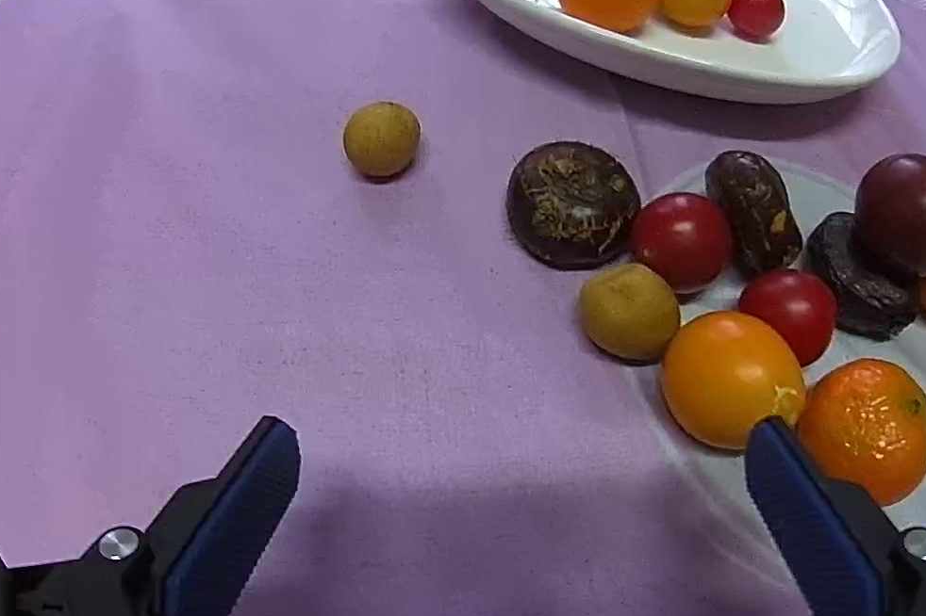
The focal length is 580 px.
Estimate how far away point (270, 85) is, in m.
0.216
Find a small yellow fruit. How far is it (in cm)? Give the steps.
Position in the image: (379, 141)
Opposite edges: (342, 139), (419, 139)
Size in pixels = 419 - 342 = 77 px
True size ≈ 2.5 cm
Distance from the camera = focal length · true size / size in pixels = 580 · 2.5 / 77 = 18.8 cm
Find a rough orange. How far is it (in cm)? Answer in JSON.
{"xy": [867, 422], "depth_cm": 12.5}
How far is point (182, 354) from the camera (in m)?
0.149
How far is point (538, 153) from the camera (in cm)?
18.1
